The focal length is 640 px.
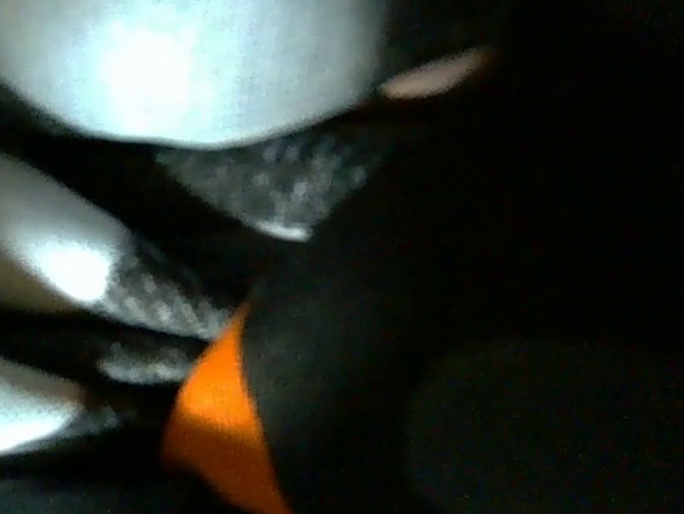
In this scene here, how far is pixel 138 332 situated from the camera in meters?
0.078

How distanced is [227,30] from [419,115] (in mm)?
25

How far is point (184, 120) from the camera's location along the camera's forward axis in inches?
3.12

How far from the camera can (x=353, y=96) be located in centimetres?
8.2

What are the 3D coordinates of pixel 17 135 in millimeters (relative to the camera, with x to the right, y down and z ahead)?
(-42, -16, 79)

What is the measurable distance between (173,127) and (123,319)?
2.5 centimetres

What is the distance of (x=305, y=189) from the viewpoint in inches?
3.23

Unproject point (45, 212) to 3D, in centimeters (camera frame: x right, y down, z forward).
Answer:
(-3.6, -0.5, 7.4)

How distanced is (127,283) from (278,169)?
2.4 centimetres

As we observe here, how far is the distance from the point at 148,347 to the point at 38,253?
1.7 cm

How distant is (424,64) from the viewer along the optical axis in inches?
3.16

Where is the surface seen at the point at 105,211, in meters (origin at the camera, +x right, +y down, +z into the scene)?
(-0.031, -0.006, 0.082)

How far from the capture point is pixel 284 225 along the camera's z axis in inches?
3.25

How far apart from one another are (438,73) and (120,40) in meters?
0.038

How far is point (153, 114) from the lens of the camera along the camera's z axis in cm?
7.9

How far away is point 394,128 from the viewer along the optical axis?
8.2 cm

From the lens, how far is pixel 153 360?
0.077 meters
